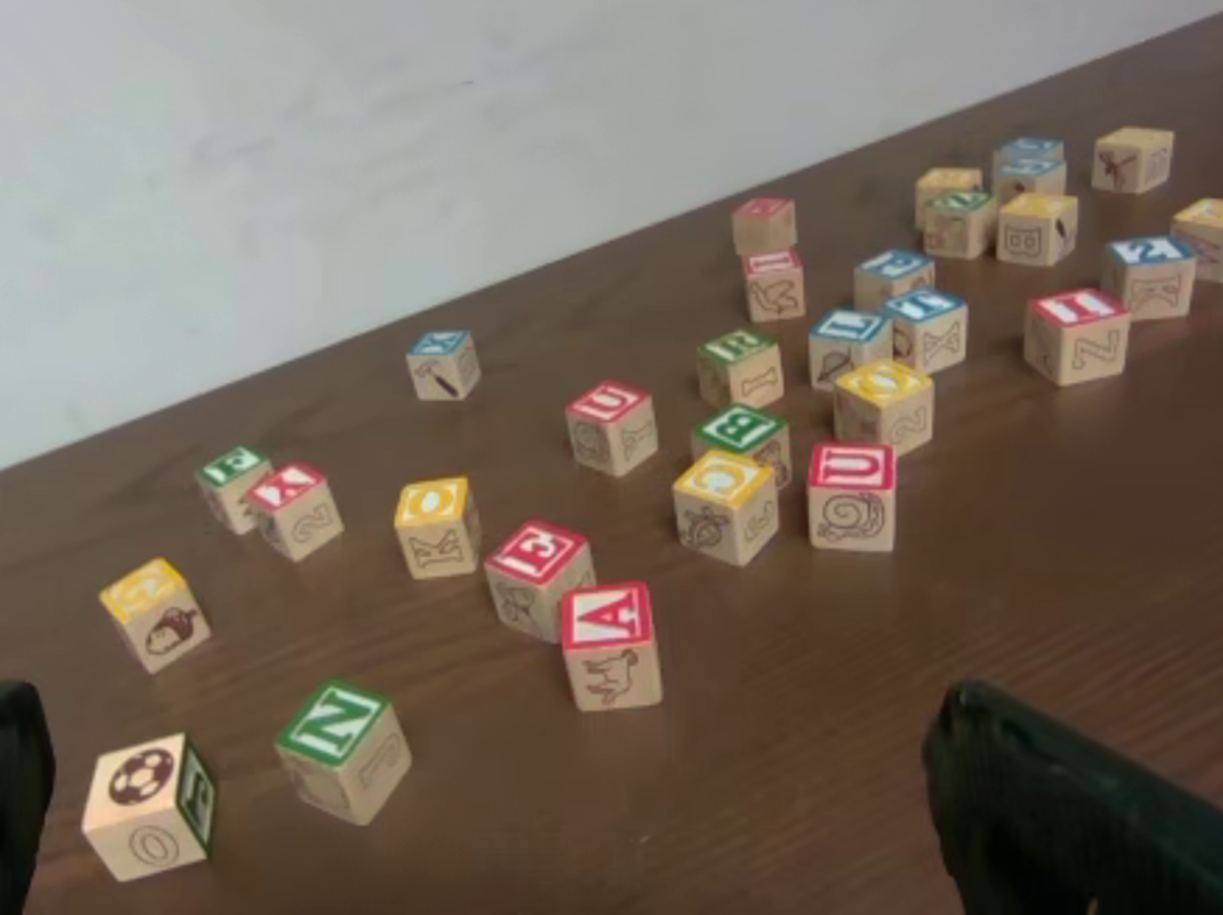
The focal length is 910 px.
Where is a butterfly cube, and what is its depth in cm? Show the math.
Location: (605, 636)
Opposite edges: (603, 585), (617, 707)
Apparent size = sqrt((617 - 603)**2 + (707 - 585)**2) = 123 px
Real size ~ 4.1 cm
Depth = focal length * real size / apparent size = 910 * 4.1 / 123 = 30.3 cm
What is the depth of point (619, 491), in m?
0.42
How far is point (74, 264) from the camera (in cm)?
55.8
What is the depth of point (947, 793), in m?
0.09
